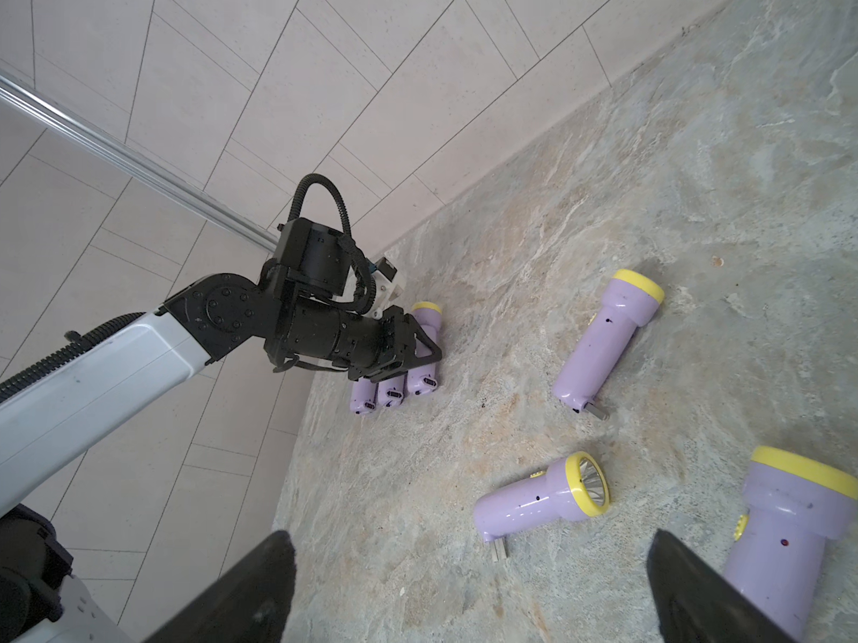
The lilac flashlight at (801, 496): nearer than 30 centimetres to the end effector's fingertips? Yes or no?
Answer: yes
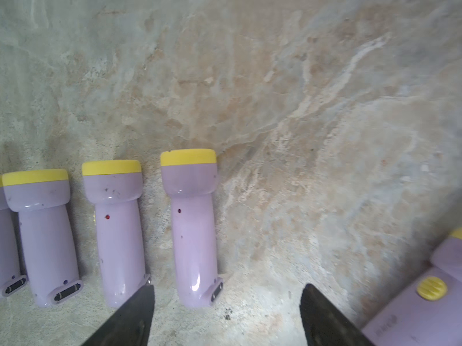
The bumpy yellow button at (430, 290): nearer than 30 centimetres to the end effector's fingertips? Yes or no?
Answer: yes
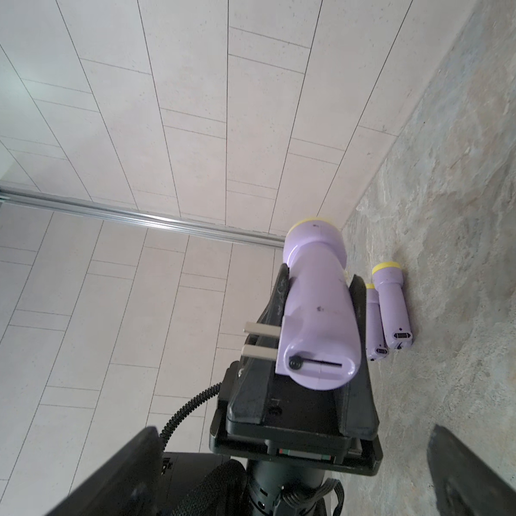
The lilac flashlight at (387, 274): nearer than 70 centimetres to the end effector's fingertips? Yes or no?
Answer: yes
